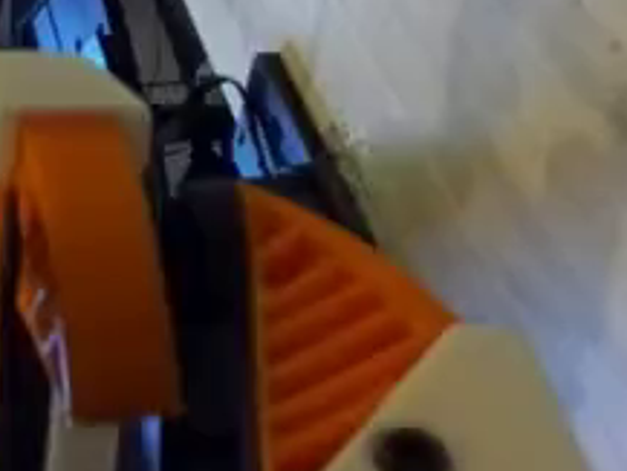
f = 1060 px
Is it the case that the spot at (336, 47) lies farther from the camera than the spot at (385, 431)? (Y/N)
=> Y
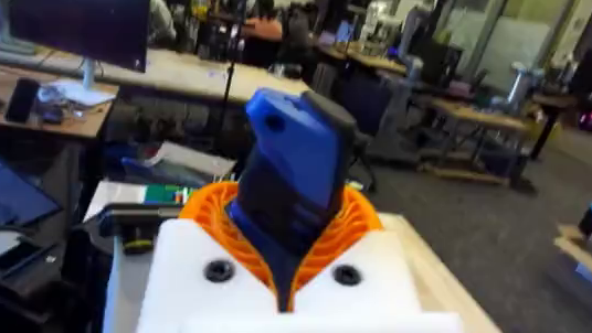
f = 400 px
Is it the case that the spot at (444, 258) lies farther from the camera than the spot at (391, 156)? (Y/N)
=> N
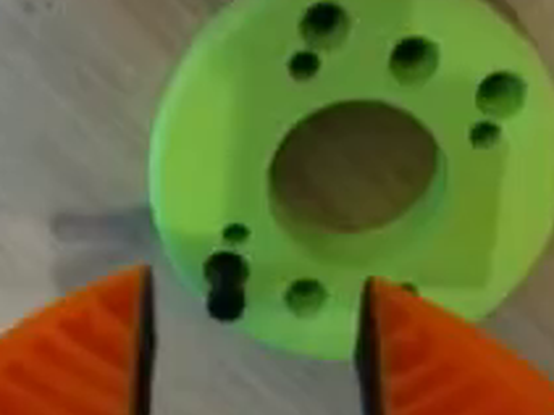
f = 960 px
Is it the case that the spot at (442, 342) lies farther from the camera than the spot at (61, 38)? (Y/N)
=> N
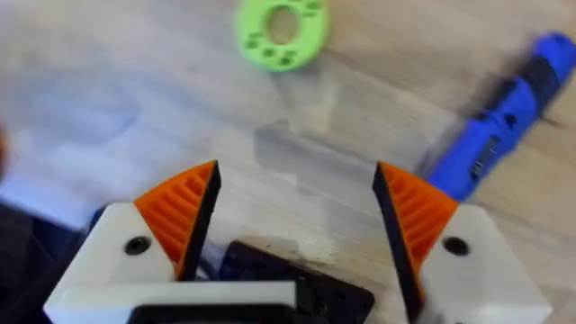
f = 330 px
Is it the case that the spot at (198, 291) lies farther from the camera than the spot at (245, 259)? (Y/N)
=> N
